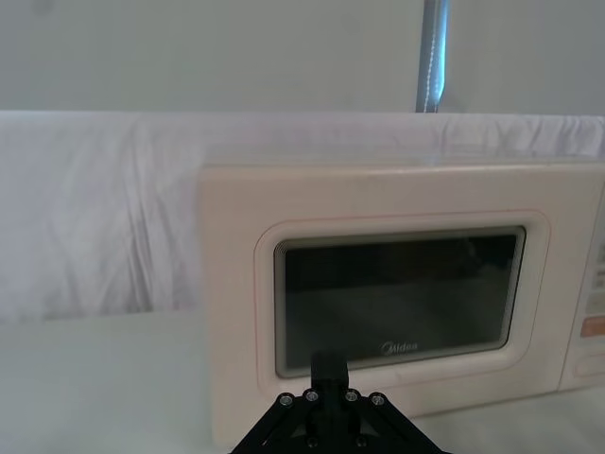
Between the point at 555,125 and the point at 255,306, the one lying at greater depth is the point at 555,125.
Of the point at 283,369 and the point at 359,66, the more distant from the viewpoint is the point at 359,66.
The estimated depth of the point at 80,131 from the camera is 22.1 in.
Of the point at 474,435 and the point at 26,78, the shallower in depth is the point at 474,435.
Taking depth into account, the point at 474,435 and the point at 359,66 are 30.1 in apart.
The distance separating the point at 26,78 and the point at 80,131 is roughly 12.3 in.
